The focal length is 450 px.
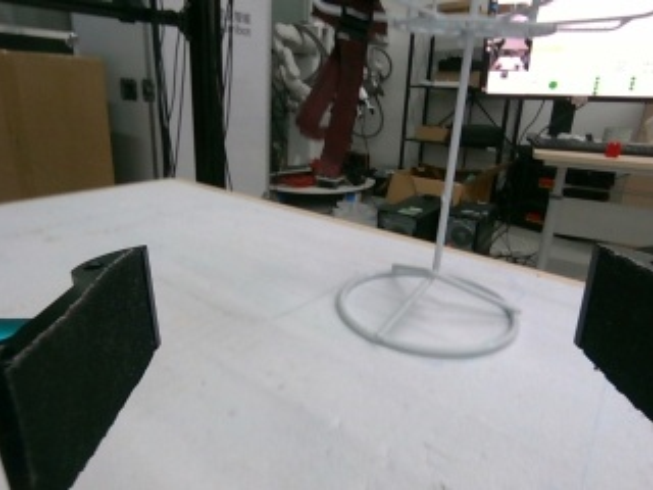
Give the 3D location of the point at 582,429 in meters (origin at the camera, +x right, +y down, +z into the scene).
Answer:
(0.133, 0.096, 0.232)

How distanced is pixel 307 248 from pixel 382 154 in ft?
11.095

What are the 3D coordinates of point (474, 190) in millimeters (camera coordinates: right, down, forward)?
(887, -325, 2677)

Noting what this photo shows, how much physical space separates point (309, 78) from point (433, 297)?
298.2 cm

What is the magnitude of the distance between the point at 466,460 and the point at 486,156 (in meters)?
3.283

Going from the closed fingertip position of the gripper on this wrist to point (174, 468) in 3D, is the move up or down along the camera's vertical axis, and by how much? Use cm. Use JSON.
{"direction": "down", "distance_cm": 9.4}

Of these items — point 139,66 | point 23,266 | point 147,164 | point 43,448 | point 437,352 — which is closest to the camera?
point 43,448

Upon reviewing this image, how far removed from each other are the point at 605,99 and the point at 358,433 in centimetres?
170.5

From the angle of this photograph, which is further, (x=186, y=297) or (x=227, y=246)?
(x=227, y=246)

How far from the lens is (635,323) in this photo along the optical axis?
0.083 m

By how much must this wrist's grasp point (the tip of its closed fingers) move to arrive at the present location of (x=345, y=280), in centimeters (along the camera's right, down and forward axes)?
(1.0, 2.5, 28.3)

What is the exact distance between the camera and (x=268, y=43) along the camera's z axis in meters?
2.583

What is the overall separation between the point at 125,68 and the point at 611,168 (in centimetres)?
216.3

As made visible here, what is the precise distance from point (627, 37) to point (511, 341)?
1.580 m

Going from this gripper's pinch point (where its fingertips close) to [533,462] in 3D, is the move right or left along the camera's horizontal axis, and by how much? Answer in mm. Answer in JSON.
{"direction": "right", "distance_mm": 91}

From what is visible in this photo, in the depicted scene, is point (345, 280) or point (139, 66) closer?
point (345, 280)

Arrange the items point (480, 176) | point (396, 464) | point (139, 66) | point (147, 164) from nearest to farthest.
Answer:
point (396, 464) < point (139, 66) < point (147, 164) < point (480, 176)

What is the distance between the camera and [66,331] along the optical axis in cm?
6.3

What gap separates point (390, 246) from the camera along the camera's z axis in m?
0.484

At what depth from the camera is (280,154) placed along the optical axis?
10.798 feet

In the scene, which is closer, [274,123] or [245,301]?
[245,301]

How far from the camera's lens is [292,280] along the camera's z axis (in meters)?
0.390

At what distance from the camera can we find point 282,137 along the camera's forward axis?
10.892 feet

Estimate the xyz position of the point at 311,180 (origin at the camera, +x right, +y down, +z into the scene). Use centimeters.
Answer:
(-11.1, -46.3, 319.5)

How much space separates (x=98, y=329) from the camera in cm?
7.1

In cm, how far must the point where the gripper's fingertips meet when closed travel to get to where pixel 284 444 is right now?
13.7

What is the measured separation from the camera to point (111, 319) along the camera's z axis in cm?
7.6
